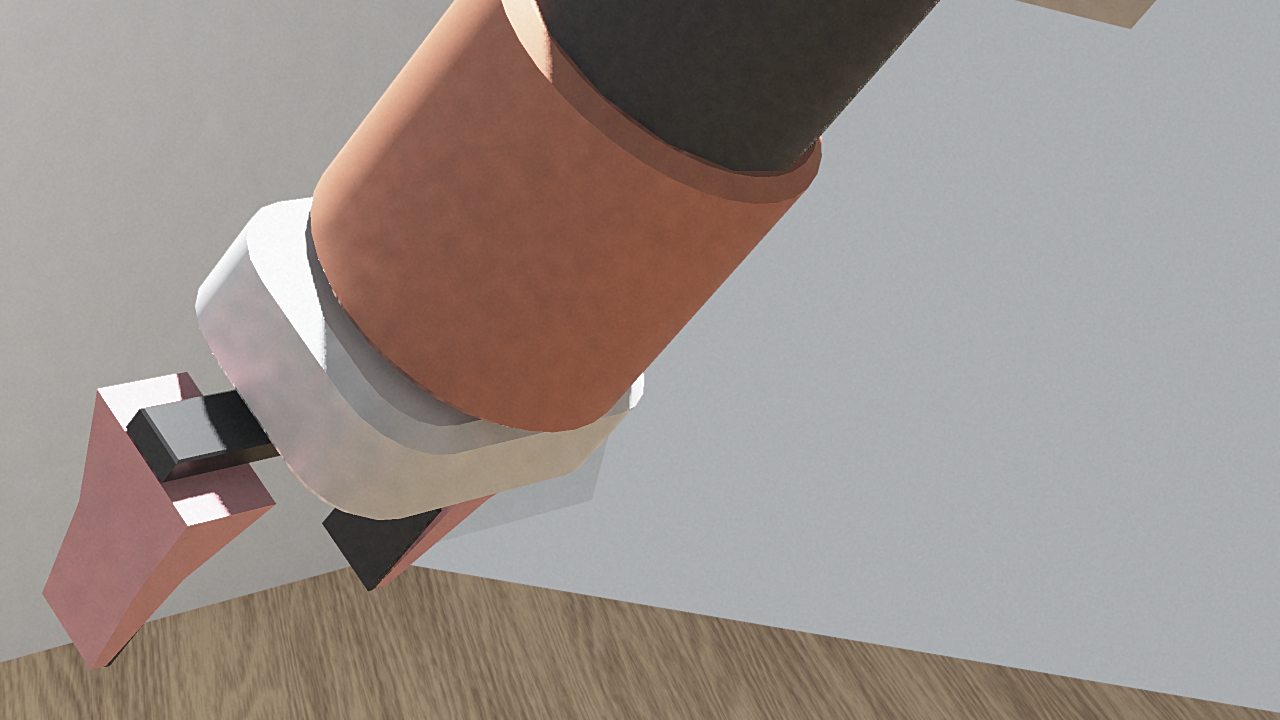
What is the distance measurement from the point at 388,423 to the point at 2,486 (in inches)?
126.93

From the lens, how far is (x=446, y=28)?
489 millimetres

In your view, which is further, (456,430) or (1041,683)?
(1041,683)

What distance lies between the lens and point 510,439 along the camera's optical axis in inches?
20.21

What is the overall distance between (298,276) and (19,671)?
10.939 ft

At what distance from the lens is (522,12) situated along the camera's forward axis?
0.472 meters

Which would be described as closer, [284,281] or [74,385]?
[284,281]

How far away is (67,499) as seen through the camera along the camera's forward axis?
3753 mm

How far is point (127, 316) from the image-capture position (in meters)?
3.732

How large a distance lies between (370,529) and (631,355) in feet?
0.369

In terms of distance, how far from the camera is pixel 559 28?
469 millimetres

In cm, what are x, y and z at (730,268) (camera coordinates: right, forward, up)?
(1.5, 49.7, 1.5)

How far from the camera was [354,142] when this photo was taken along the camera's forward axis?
50.7 centimetres

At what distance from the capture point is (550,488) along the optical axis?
486.5 cm

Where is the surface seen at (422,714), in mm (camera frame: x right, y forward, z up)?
(-284, 3924, -463)

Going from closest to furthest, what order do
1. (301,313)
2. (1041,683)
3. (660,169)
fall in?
(660,169) < (301,313) < (1041,683)

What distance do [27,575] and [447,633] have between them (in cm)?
70.9

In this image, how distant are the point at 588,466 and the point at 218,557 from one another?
99.5 cm

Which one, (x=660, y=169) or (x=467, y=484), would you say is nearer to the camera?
(x=660, y=169)

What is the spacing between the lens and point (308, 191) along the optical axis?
13.063 feet

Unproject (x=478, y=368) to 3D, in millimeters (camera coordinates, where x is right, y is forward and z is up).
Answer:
(-27, 495, -1)

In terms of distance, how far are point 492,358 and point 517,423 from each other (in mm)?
16

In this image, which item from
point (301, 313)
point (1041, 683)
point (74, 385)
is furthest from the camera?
point (1041, 683)
